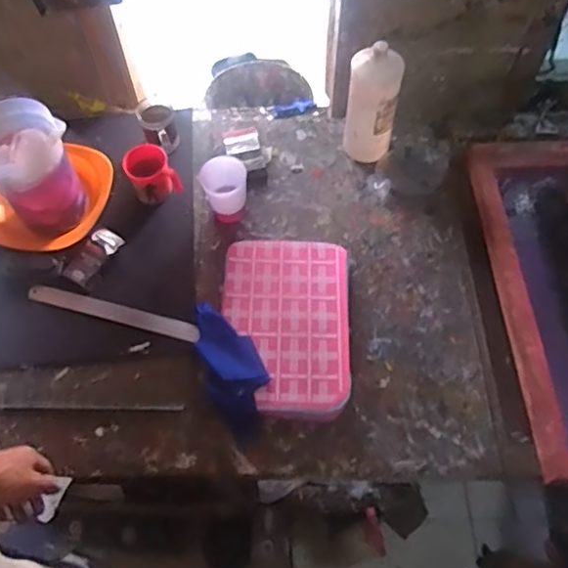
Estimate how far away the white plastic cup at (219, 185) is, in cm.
103.1
